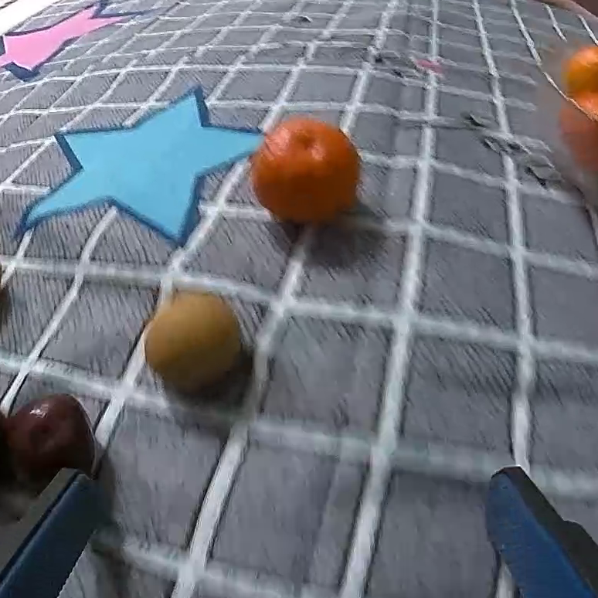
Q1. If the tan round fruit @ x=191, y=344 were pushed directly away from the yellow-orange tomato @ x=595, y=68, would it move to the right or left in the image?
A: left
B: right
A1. A

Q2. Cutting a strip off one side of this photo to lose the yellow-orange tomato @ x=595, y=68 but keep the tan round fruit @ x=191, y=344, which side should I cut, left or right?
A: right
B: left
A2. A

